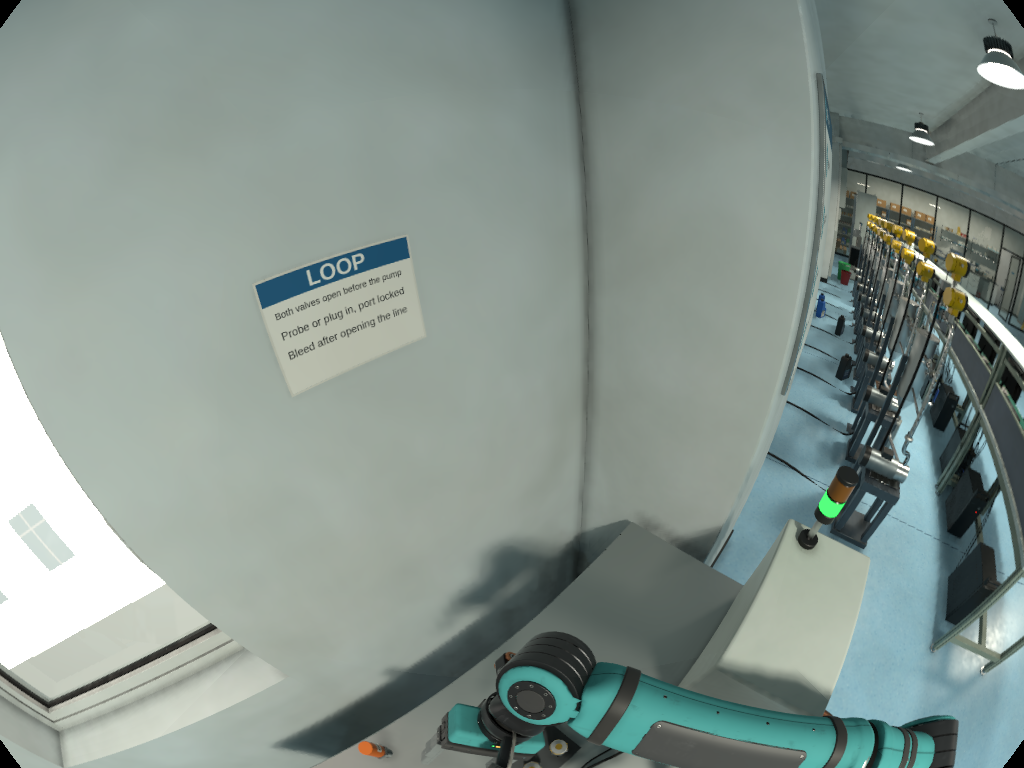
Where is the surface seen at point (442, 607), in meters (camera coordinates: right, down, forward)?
(-0.176, 0.566, 0.825)

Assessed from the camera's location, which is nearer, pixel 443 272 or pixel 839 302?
pixel 443 272

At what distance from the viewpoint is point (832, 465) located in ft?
6.33

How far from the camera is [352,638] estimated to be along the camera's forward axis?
2.109 feet

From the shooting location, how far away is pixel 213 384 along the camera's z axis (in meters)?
0.35

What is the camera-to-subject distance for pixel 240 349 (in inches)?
14.40

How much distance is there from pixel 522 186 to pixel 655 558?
2.866ft

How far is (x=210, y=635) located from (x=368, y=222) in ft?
3.06

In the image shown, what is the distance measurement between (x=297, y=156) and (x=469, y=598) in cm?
102.1

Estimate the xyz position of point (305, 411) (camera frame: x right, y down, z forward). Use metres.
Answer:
(-0.278, 0.037, 0.452)

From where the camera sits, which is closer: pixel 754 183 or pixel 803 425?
pixel 754 183

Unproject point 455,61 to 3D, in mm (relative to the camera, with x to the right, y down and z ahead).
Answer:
(-82, -466, 398)

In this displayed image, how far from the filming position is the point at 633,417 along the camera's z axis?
831 mm

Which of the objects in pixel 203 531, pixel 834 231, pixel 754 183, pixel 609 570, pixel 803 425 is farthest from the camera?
pixel 834 231

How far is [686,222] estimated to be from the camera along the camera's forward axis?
548mm

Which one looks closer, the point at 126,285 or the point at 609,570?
the point at 126,285

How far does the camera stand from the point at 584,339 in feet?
2.74

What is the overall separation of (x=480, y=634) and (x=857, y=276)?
716.3cm

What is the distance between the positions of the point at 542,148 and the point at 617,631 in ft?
3.18

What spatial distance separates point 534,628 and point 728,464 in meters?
0.54

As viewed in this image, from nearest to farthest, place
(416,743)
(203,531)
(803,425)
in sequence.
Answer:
(203,531)
(416,743)
(803,425)

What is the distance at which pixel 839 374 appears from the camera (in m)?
2.75

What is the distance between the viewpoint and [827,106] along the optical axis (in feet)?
1.34
